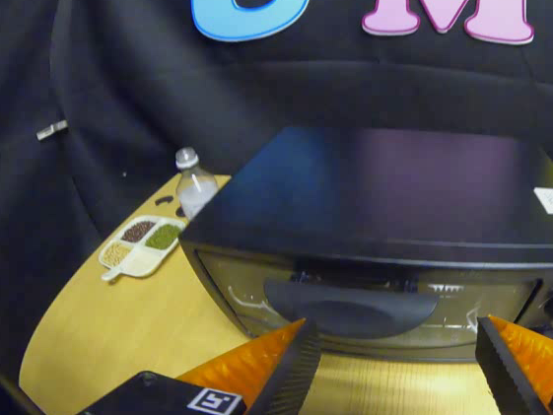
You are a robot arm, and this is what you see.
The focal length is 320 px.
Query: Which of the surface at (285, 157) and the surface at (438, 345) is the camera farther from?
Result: surface at (285, 157)
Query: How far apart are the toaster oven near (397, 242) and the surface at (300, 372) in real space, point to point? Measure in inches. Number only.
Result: 4.3
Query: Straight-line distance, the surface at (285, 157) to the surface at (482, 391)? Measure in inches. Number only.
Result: 12.6
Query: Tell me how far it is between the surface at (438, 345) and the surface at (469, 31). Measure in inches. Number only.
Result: 26.0
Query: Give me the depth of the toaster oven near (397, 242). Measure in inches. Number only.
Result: 7.2
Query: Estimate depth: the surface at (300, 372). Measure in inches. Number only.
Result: 4.5
